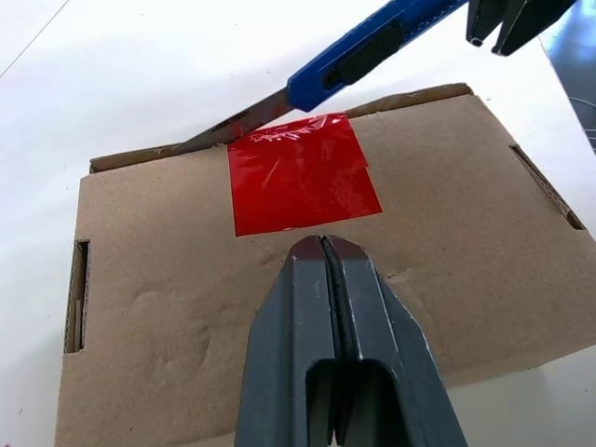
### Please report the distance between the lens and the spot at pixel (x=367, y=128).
135 millimetres

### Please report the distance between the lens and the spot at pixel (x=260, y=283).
100 millimetres

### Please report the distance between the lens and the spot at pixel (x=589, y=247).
101 millimetres

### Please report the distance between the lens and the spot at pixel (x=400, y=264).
104 millimetres

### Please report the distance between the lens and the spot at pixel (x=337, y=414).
64 millimetres

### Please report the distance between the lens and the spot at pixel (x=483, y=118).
132 millimetres

